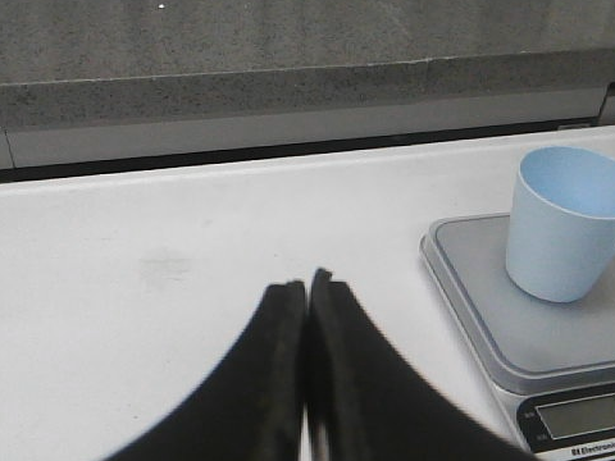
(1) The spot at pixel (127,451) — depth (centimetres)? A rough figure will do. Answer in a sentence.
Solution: In camera coordinates, the spot at pixel (127,451) has a depth of 7 cm.
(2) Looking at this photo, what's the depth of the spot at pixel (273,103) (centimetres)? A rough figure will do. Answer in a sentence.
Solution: The camera is separated from the spot at pixel (273,103) by 56 cm.
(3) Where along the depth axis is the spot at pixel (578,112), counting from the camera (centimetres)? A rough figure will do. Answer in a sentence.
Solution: From the viewpoint of this photo, the spot at pixel (578,112) is 67 cm away.
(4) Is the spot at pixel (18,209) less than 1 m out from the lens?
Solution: Yes.
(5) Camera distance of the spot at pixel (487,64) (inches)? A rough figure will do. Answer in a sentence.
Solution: Relative to the camera, the spot at pixel (487,64) sits at a depth of 23 in.
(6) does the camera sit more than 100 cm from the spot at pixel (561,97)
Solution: No.
